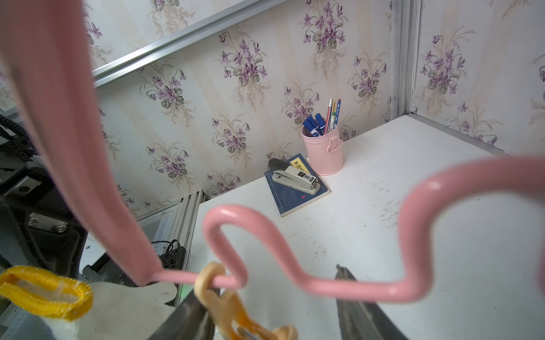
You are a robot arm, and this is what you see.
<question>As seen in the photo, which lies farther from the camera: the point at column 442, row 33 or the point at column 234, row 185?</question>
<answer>The point at column 234, row 185 sits farther back.</answer>
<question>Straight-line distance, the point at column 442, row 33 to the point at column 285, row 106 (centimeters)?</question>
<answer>Estimated: 41.2 cm.</answer>
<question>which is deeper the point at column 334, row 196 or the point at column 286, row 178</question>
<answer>It's the point at column 286, row 178.</answer>
